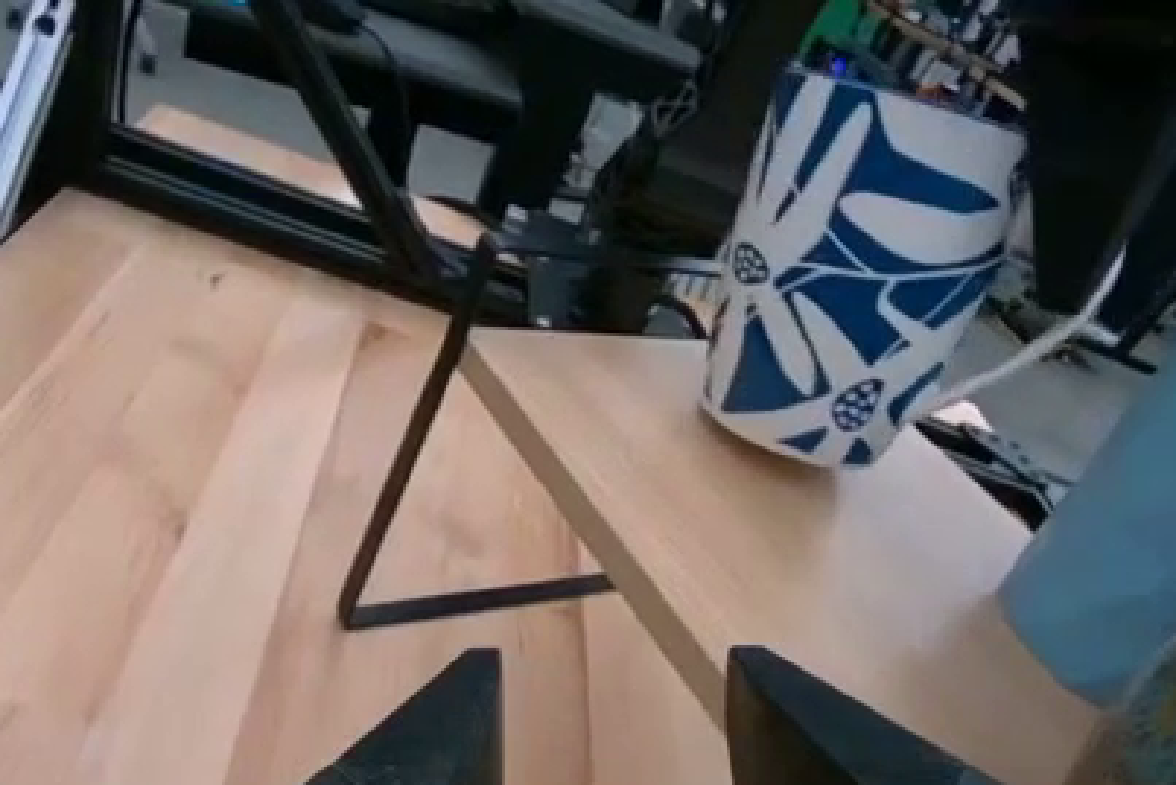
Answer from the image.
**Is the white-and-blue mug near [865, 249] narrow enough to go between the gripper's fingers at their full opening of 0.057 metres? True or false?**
False

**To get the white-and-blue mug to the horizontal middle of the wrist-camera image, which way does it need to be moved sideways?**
Left

